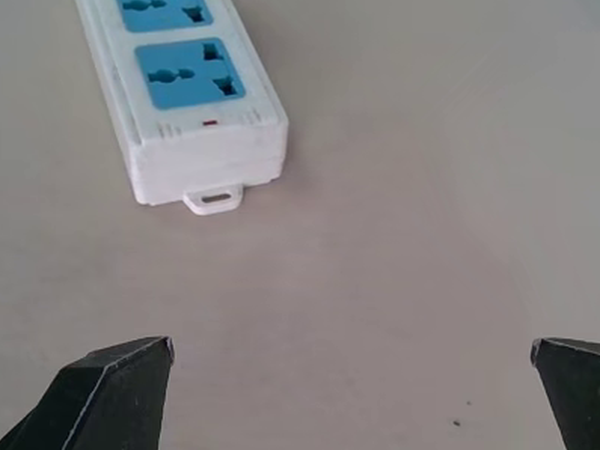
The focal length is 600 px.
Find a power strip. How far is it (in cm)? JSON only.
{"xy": [199, 119], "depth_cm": 20.5}
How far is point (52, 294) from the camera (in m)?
0.202
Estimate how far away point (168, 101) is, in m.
0.207
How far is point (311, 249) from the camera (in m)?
0.229
